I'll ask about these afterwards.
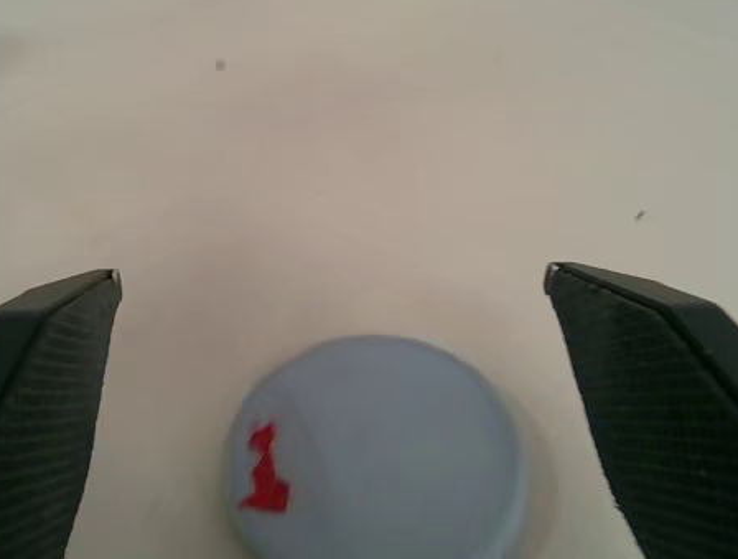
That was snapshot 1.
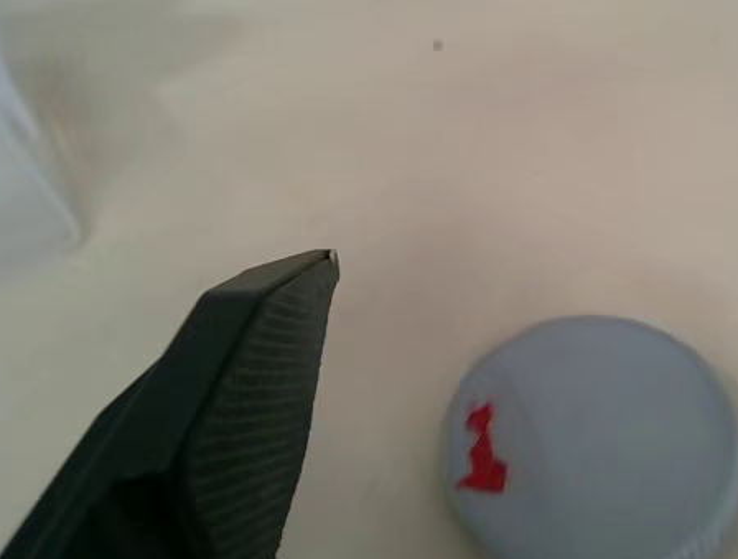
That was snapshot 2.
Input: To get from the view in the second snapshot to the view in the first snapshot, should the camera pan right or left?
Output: Right.
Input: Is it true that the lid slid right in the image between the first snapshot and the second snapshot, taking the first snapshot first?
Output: Yes.
